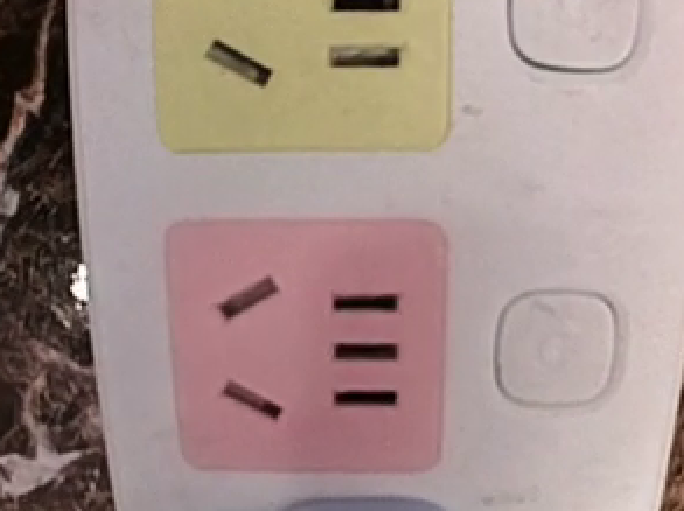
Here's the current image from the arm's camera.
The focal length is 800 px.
Question: Judging from the image, how far is the point at (180, 5) from the point at (538, 171)? In millimeters, please. No need to be exact. Just the number.
Answer: 46

Question: Calculate the distance from the point at (192, 164) to the point at (605, 400). In millimeters, please. No need to be exact. Just the number.
Answer: 60

Question: camera to the point at (262, 453) distance pls
In millimeters, please. No need to be exact. Just the number.
Answer: 103

Question: dist the point at (505, 486) to the point at (281, 155)? In millimeters, please. No need to be exact. Just the number.
Answer: 52

